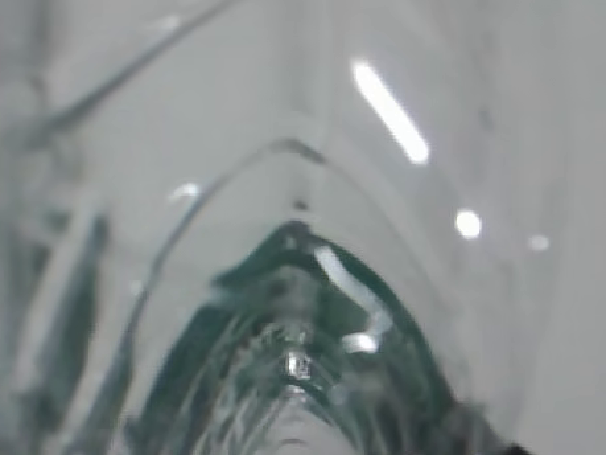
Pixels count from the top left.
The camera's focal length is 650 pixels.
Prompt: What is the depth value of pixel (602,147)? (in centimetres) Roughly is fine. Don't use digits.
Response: Thirty-nine centimetres.

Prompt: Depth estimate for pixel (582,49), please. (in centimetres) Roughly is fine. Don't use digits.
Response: Thirty-eight centimetres.

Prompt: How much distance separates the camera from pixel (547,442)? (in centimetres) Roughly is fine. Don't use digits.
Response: Thirty-nine centimetres.

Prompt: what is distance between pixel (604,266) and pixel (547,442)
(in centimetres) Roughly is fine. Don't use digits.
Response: Eleven centimetres.

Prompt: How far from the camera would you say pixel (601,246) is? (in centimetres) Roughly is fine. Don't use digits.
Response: Thirty-nine centimetres.

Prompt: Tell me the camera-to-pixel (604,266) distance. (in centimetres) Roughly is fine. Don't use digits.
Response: Thirty-nine centimetres.

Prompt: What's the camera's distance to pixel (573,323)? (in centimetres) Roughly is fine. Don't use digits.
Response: Thirty-nine centimetres.

